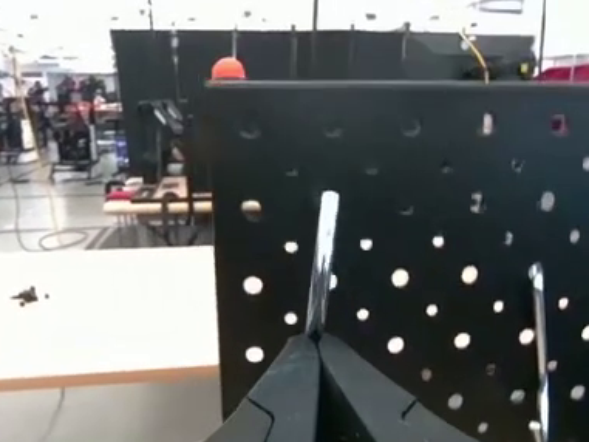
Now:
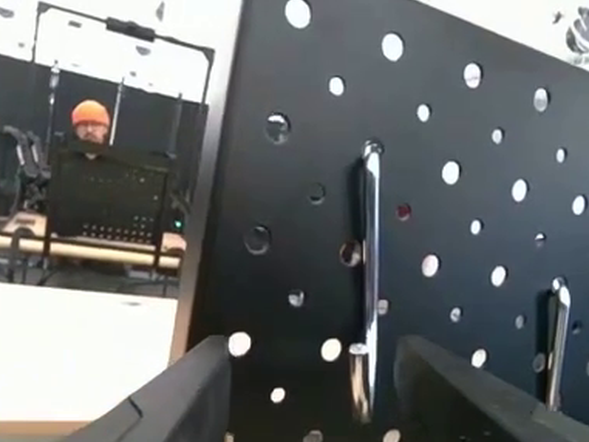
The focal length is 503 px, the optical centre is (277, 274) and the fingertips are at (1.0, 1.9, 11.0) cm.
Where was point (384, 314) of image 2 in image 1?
[365, 319]
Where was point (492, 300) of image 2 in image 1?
[466, 293]
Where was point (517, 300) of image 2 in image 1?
[493, 288]
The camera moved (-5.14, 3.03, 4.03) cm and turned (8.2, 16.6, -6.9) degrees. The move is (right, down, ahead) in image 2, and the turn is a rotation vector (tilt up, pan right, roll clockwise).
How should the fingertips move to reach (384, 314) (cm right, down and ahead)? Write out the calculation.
In image 1: (365, 319)
Lens distortion: small
Corrected for the turn = (365, 319) rotated by (-8.2, -16.6, 6.9) degrees = (208, 394)
Disparity in x = 208 - 384 = -176 px
Pixels from centre = 208 - 277 = -69 px
Depth = (focal length · move right - pixels from centre · move ahead) / disparity = (503 · (-5.14) - (-69) · 4.03) / (-176) = (-2585.42 - (-278.07)) / (-176) = -2307.35 / (-176) = 13.1 cm
Right of the camera = (x - centre x) · depth / focal length = (384 - 277) · 13.1 / 503 = 2.8 cm
Down from the camera = (y - centre y) · depth / focal length = (314 - 274) · 13.1 / 503 = 1.0 cm
From the fingertips = (right, down, depth) - fingertips = (2.8, 1.0, 13.1) - (1.0, 1.9, 11.0) = (1.8, -0.9, 2.1) cm
Would the fingertips close on that exact spot? no
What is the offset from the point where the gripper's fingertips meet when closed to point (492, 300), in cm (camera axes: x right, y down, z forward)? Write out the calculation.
In image 1: (466, 293)
Lens distortion: small
Corrected for the turn = (466, 293) rotated by (-8.2, -16.6, 6.9) degrees = (306, 376)
Disparity in x = 306 - 492 = -186 px
Pixels from centre = 306 - 277 = 29 px
Depth = (focal length · move right - pixels from centre · move ahead) / disparity = (503 · (-5.14) - 29 · 4.03) / (-186) = (-2585.42 - 116.87) / (-186) = -2702.29 / (-186) = 14.5 cm
Right of the camera = (x - centre x) · depth / focal length = (492 - 277) · 14.5 / 503 = 6.2 cm
Down from the camera = (y - centre y) · depth / focal length = (300 - 274) · 14.5 / 503 = 0.7 cm
From the fingertips = (right, down, depth) - fingertips = (6.2, 0.7, 14.5) - (1.0, 1.9, 11.0) = (5.2, -1.2, 3.5) cm
Would the fingertips close on that exact spot? no
